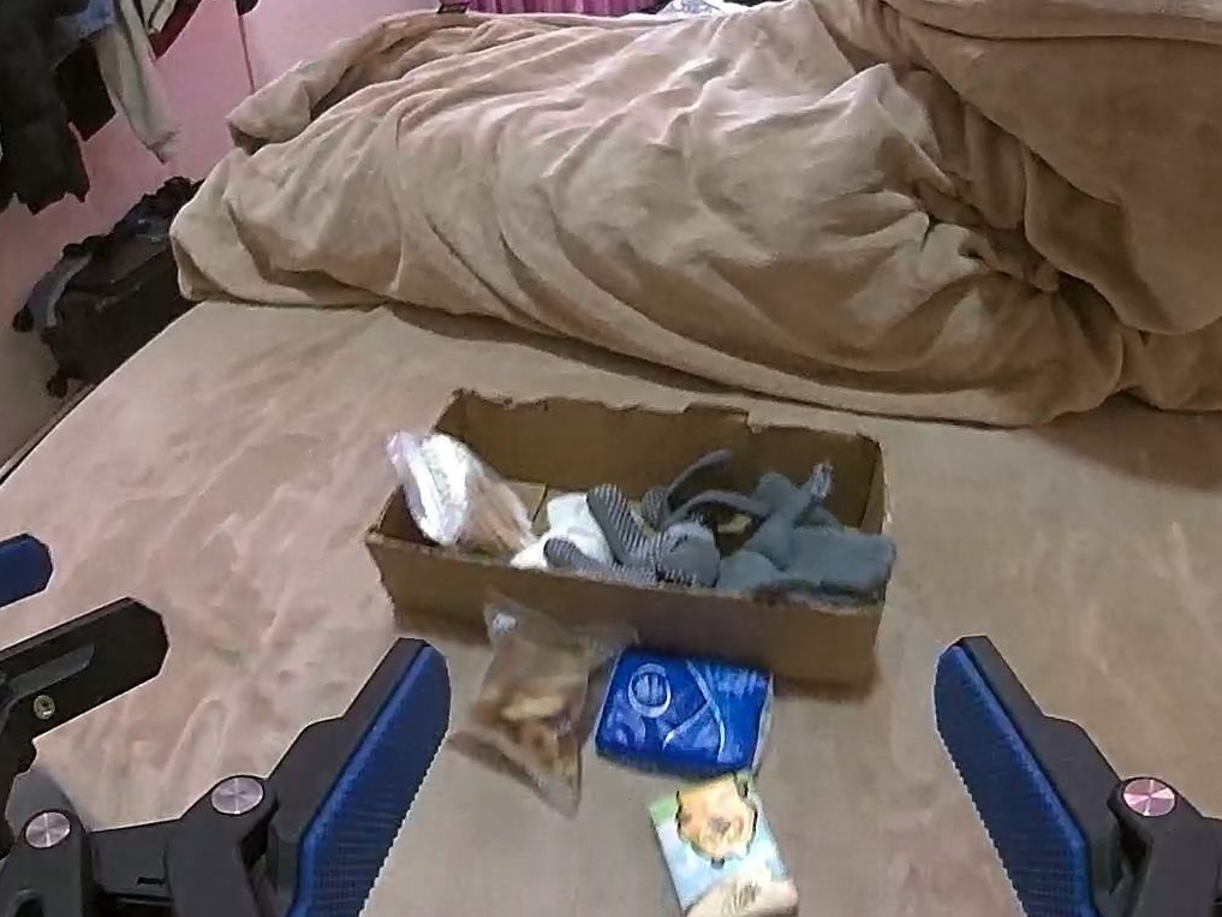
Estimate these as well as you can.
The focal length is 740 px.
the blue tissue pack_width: 3 in
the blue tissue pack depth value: 13 in
